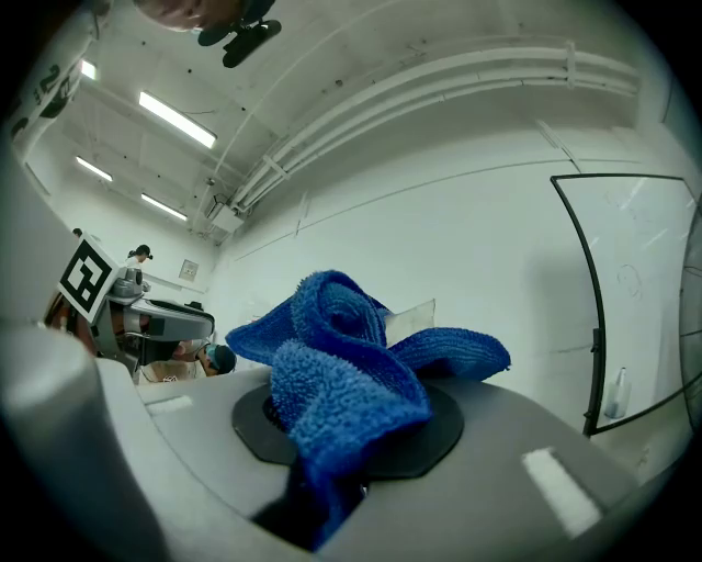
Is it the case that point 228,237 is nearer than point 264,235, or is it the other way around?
point 264,235

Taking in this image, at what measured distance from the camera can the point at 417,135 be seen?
1.322 m

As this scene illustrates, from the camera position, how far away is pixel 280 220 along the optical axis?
7.449 ft

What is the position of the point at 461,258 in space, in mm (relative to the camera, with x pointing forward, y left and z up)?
(771, -570, 83)

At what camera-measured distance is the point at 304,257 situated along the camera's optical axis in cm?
156.0

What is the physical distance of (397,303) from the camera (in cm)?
89.0

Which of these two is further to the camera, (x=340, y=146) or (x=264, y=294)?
(x=340, y=146)

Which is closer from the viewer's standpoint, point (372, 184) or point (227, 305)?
point (372, 184)

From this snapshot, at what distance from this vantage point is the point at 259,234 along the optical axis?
2.588m

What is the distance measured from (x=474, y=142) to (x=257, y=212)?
3.839 m

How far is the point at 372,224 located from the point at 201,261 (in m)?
5.187

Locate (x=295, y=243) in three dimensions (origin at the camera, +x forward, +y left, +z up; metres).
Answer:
(1.761, 0.625, 0.346)

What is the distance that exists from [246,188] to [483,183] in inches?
108.54

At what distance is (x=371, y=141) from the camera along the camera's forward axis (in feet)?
5.755

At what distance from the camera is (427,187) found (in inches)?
41.08

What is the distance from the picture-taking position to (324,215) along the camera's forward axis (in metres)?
1.629

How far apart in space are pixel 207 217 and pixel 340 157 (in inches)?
122.60

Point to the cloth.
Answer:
[344, 373]
